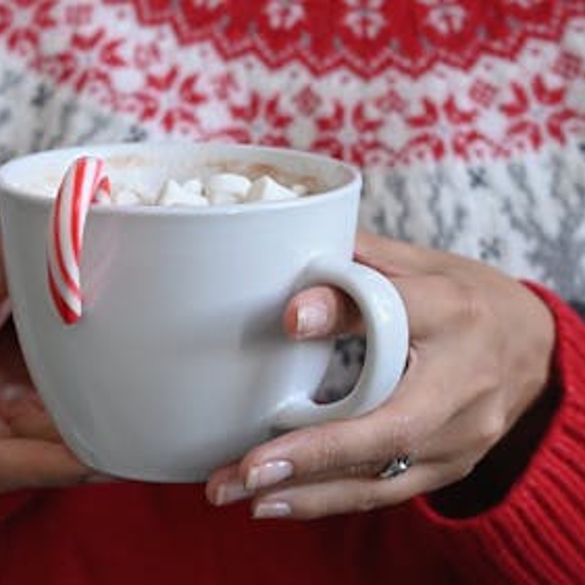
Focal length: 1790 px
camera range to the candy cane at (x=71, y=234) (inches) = 24.1
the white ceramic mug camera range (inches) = 24.8
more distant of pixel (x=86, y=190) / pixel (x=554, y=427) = pixel (x=554, y=427)
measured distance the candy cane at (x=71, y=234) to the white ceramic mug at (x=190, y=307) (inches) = 2.0
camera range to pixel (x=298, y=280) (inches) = 25.2
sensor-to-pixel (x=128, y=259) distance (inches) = 24.4
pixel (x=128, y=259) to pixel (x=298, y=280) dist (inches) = 2.5
